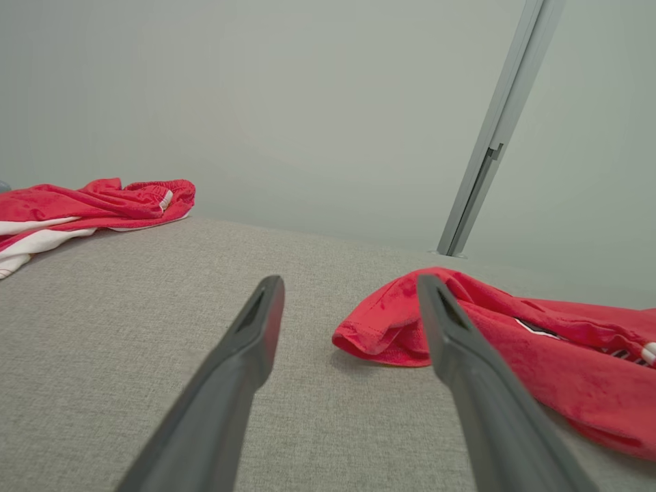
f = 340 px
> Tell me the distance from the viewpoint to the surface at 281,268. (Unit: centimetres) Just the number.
35.7
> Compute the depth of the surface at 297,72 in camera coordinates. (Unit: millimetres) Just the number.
623
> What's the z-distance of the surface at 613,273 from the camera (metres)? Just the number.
0.786
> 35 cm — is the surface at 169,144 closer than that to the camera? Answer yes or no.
No.
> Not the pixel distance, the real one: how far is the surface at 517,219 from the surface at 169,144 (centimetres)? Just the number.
75.8
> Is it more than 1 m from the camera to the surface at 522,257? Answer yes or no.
No.
